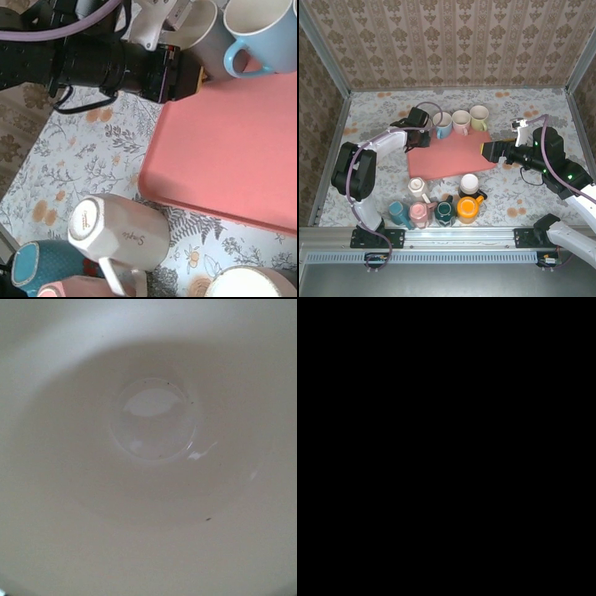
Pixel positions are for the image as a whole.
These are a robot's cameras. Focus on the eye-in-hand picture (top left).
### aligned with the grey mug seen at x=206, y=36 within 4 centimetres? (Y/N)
N

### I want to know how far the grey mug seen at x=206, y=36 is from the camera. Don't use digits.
Forty-three centimetres

